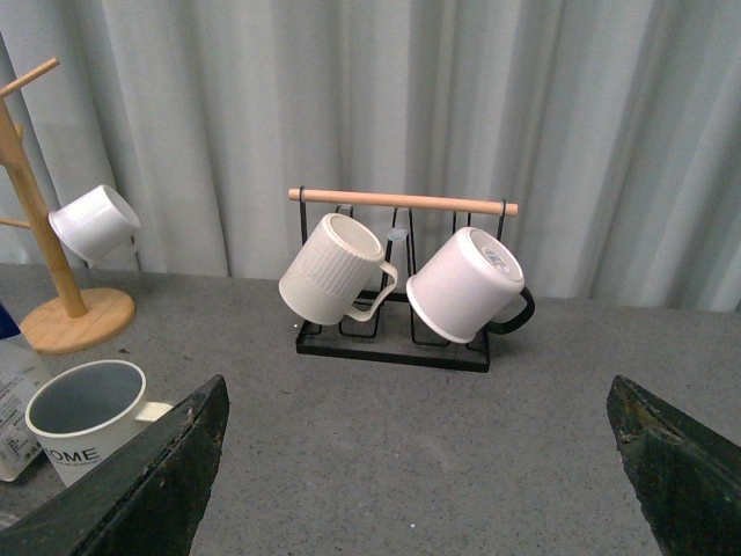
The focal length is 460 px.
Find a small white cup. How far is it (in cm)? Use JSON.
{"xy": [96, 222], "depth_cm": 51.4}
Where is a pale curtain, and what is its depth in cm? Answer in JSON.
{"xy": [349, 94], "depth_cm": 58.7}
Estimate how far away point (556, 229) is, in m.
0.642
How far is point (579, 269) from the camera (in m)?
0.653
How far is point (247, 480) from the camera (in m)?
0.399
